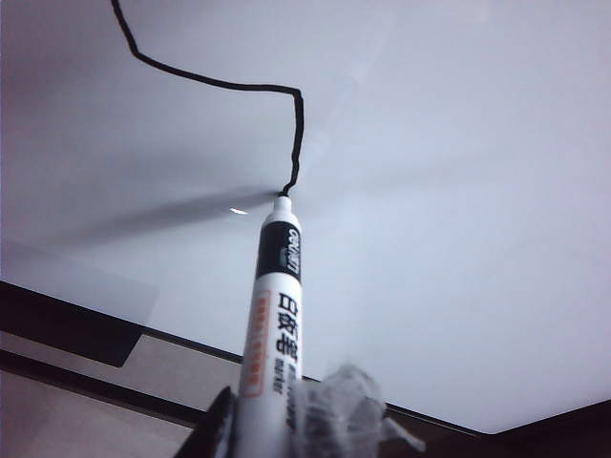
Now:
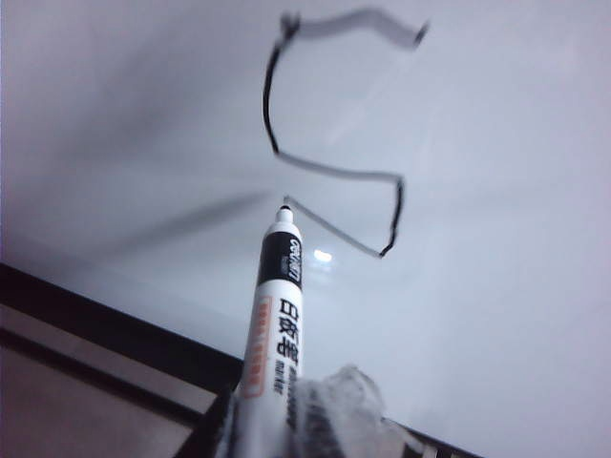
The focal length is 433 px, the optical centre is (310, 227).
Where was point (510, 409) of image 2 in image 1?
[417, 357]
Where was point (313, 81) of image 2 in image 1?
out of view
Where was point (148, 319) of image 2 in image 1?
[10, 283]
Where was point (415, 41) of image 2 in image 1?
out of view
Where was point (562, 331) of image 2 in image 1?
[475, 273]
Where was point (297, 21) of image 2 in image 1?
out of view
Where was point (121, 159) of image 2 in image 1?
out of view
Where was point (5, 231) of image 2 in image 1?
out of view
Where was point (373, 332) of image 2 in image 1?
hidden
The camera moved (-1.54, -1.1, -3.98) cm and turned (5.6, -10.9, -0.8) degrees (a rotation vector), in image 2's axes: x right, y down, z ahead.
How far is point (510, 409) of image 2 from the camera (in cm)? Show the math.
In image 1: (417, 357)
Lens distortion: small
With the camera's turn undone = (417, 357) rotated by (-5.6, 10.9, 0.8) degrees = (514, 418)
Disparity in y = 418 - 409 = 9 px, too small to triangulate
Depth ≈ 30.2 cm
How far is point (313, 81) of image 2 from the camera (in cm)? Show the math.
In image 1: out of view, so can't triangulate
Depth ≈ 15.9 cm
